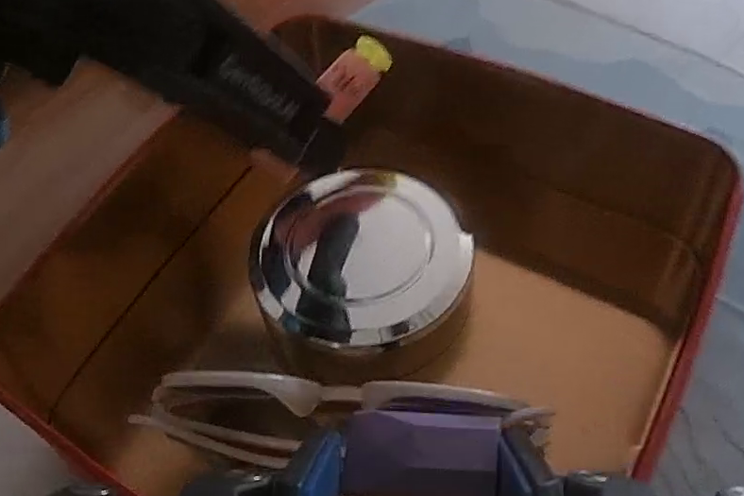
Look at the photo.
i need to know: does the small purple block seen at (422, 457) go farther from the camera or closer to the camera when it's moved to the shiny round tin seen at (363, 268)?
farther

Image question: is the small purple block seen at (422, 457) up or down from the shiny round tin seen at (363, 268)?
down

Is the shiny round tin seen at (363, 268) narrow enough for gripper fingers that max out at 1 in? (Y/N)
N

